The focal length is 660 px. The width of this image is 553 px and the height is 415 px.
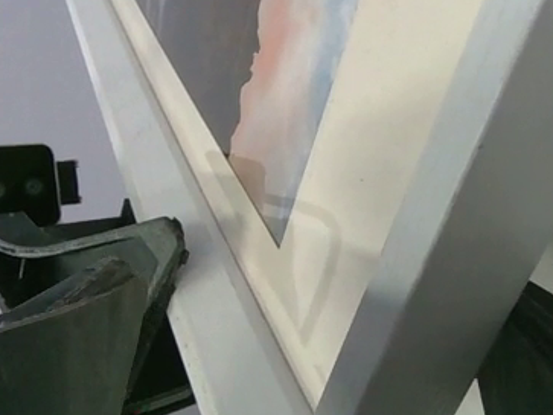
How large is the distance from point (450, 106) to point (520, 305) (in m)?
0.040

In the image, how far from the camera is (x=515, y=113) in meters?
0.084

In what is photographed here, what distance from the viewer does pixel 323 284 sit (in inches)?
6.11

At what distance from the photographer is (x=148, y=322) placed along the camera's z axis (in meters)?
0.212

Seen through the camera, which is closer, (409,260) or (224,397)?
(409,260)

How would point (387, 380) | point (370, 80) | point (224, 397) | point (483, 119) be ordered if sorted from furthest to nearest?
1. point (224, 397)
2. point (370, 80)
3. point (387, 380)
4. point (483, 119)

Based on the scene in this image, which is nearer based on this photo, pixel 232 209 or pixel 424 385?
pixel 424 385

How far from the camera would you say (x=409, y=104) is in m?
0.130

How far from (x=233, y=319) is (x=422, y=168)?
0.328ft

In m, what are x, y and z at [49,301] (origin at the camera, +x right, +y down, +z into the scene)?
(-0.038, 0.016, 0.114)

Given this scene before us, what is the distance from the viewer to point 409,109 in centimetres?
13.0

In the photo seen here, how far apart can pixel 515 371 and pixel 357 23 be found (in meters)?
0.083

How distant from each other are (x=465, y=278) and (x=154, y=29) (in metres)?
0.233

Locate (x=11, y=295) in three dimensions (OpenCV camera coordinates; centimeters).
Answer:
(-10.3, 3.4, 26.5)

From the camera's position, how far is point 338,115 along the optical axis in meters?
0.153

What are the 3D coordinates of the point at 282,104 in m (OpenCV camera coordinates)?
(0.002, -0.028, 0.180)

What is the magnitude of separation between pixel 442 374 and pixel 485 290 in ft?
0.059

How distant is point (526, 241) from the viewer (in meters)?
0.097

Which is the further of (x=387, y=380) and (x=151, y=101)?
(x=151, y=101)

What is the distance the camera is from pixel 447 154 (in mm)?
91

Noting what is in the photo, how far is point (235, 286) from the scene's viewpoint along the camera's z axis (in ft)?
0.623

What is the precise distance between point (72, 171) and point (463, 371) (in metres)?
0.274

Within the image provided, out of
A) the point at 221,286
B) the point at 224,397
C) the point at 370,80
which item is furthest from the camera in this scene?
the point at 221,286
